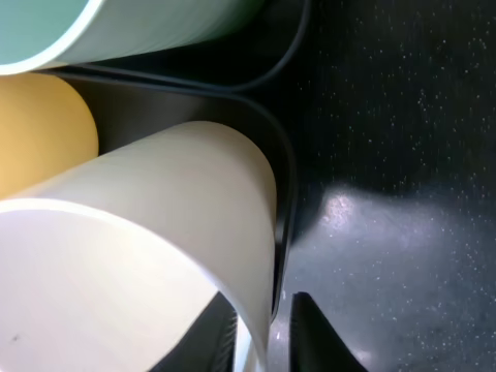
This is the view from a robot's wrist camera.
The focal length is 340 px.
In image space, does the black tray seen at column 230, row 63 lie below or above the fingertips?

Above.

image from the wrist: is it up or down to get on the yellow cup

Up.

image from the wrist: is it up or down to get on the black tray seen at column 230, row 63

Up.

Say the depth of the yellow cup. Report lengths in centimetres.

~12.0 centimeters.

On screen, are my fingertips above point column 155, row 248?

No.

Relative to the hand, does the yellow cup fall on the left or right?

Left.

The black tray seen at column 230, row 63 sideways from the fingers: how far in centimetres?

Left by 1.4 centimeters.

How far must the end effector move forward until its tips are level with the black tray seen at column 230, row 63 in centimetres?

~7.3 centimeters.

